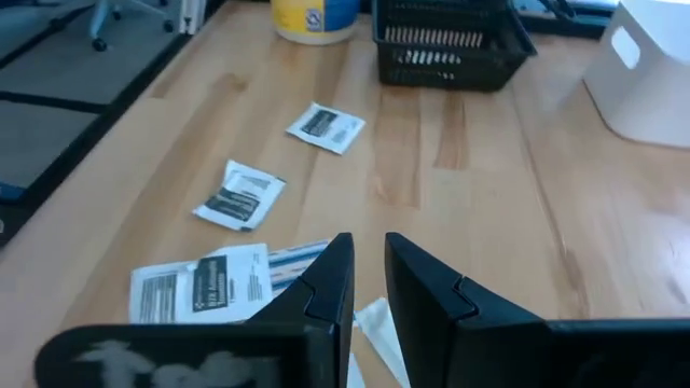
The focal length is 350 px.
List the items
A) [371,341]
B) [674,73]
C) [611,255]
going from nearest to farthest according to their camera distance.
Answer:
[371,341]
[611,255]
[674,73]

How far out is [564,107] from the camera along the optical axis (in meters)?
0.360

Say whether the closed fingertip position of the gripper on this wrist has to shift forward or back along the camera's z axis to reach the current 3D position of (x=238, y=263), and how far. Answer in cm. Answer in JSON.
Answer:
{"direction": "forward", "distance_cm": 11.8}

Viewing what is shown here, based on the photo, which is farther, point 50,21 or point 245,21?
point 50,21

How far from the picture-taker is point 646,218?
0.885 feet

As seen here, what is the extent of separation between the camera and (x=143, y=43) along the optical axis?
1.968 metres

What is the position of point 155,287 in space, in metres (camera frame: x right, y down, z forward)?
(-0.114, 0.058, 0.212)

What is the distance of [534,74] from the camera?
1.307 ft

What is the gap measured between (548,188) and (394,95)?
16.7 centimetres

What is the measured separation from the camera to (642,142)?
329 millimetres

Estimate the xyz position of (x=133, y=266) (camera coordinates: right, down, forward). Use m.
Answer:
(-0.135, 0.048, 0.223)

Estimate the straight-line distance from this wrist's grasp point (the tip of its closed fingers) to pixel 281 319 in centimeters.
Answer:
5.5

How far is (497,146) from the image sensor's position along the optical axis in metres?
0.316

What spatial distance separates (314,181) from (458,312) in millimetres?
223

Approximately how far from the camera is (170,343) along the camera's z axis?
0.035 m

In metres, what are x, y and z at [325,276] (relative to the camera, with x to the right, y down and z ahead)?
(-0.004, 0.018, 0.075)

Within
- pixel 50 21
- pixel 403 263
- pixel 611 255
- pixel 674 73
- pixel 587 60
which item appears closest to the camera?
pixel 403 263

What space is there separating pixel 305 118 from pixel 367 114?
59 millimetres

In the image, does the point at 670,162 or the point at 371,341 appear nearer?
the point at 371,341

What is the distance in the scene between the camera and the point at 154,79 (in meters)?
0.356

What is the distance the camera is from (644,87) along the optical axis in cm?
29.8

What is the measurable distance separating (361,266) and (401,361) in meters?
0.062

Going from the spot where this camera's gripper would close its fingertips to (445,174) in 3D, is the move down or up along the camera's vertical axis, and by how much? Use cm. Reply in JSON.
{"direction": "up", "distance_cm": 3.3}

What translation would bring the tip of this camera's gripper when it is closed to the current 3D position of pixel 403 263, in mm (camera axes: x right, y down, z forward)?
(4, -1, -23)

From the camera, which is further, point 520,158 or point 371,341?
point 520,158

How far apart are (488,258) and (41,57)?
2430mm

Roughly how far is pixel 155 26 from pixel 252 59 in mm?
2182
